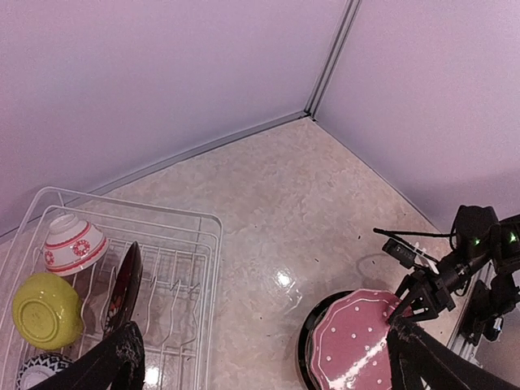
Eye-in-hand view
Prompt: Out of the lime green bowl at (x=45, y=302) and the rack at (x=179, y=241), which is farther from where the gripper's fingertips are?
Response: The rack.

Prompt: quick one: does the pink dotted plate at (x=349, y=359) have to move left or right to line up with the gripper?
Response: Left.

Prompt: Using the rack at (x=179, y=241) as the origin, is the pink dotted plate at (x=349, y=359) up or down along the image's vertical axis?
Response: Down.

